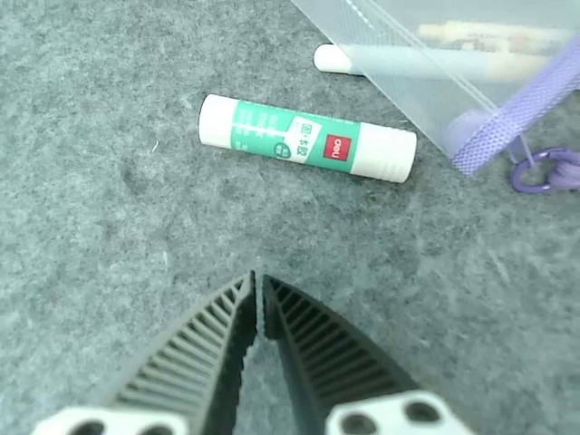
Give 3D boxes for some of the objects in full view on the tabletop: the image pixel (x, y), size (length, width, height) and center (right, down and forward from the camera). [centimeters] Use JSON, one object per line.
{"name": "green white glue stick", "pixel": [363, 149], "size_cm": [7.9, 1.8, 2.0], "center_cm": [0.6, -2.8, 15.8]}

